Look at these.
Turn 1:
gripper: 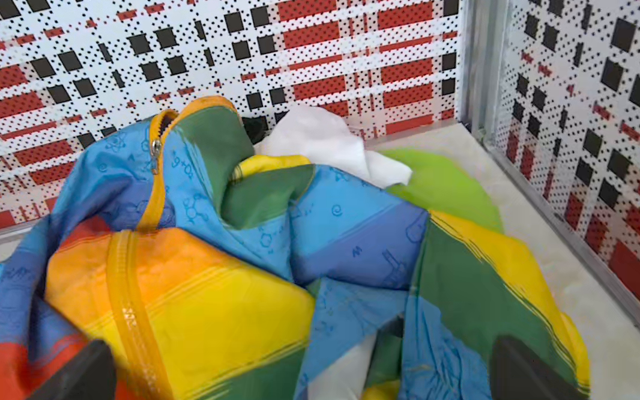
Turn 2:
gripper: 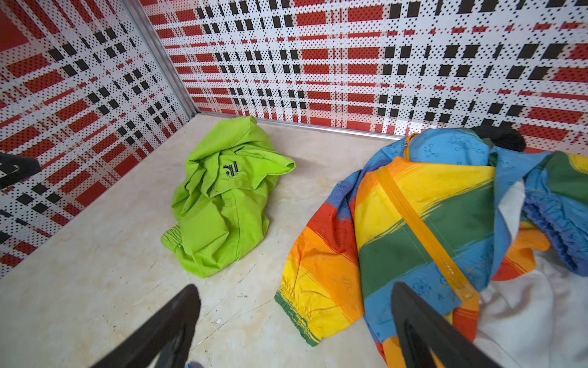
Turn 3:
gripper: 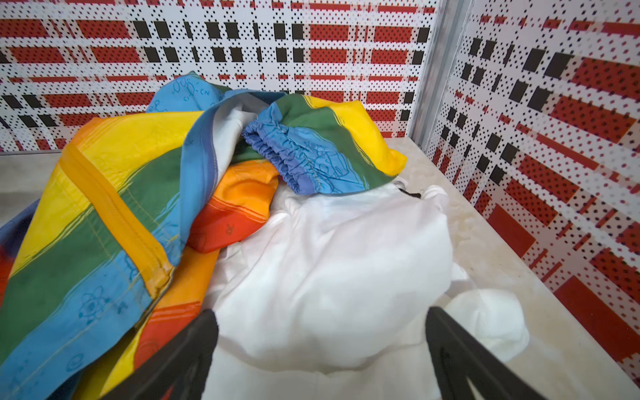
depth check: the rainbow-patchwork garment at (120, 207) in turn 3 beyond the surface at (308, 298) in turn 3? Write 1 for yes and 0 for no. 1
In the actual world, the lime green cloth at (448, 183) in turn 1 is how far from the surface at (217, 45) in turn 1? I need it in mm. roughly 292 millimeters
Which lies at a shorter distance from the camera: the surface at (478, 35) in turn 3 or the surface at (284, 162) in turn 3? Pretty sure it's the surface at (284, 162) in turn 3.
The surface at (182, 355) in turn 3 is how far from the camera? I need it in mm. Depth: 80 millimeters.
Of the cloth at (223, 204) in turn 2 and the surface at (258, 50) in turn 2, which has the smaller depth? The cloth at (223, 204) in turn 2 is nearer.
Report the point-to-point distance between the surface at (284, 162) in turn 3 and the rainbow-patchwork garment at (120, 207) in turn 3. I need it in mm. approx 119 millimeters
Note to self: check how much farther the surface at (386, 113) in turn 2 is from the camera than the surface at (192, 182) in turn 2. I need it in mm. By about 148 millimeters.
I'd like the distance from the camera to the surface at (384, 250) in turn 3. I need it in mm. 124 millimeters or so.
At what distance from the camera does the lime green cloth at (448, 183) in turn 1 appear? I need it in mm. Somewhere near 374 millimeters.
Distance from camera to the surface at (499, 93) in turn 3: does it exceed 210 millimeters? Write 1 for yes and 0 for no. 1
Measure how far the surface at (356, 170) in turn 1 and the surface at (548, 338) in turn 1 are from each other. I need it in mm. Looks like 161 millimeters.
